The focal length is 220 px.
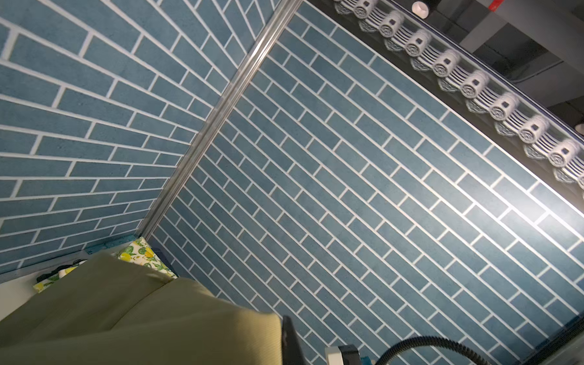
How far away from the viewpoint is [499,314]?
57.3 cm

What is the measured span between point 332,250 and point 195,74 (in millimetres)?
545

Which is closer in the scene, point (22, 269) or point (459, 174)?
point (22, 269)

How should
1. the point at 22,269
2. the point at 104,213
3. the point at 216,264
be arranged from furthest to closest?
1. the point at 216,264
2. the point at 104,213
3. the point at 22,269

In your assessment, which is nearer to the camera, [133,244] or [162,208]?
[133,244]

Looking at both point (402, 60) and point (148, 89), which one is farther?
point (402, 60)

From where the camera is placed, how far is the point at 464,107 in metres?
0.553

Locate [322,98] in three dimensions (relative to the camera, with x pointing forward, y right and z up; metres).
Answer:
(0.604, 0.080, 0.210)

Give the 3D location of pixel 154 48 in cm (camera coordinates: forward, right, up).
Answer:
(37.7, -24.1, 22.0)

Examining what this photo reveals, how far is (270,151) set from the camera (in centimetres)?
63.4

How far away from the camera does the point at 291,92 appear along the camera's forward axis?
0.615 meters

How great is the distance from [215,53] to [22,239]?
1.716ft

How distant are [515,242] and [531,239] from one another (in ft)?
0.106

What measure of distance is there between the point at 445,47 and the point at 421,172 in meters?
0.278

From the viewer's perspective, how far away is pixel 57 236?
45.3 cm

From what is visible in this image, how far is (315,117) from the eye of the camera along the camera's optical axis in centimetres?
61.0

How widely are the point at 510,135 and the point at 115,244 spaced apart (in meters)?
1.063

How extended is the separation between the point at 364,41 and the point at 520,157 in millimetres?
450

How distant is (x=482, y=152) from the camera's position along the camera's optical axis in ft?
1.823

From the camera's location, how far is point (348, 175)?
0.605 m

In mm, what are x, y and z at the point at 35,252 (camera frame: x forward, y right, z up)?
(430, -552, -139)

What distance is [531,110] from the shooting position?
0.531 meters

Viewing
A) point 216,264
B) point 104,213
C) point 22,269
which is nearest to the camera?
point 22,269
